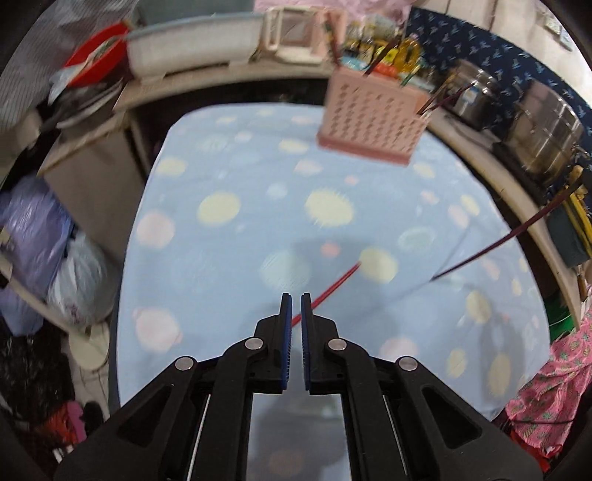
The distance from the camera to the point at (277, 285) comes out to 8.6 in.
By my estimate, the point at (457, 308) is 8.8 in from the camera.
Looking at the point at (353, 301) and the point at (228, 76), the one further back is the point at (228, 76).
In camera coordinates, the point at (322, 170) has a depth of 13.3 in.
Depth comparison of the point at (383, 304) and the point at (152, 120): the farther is the point at (152, 120).
